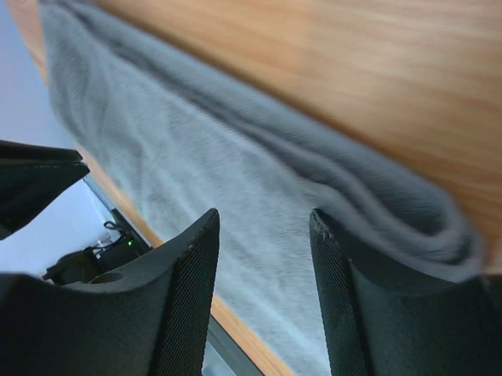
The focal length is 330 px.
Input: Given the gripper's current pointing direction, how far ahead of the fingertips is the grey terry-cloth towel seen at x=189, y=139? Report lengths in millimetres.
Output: 57 mm
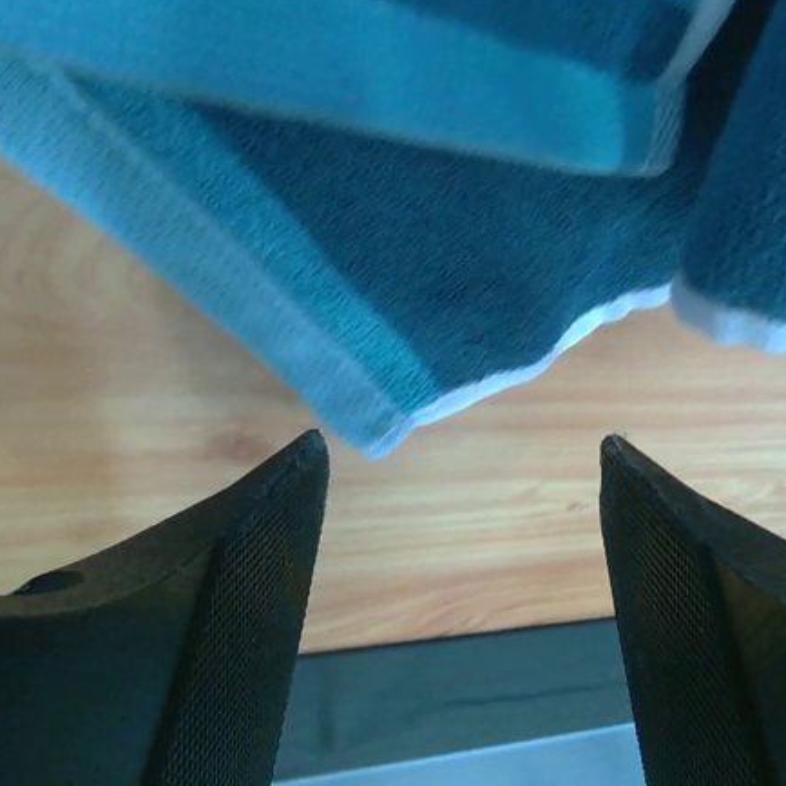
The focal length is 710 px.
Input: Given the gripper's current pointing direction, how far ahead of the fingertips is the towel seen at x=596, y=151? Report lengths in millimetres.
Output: 11 mm
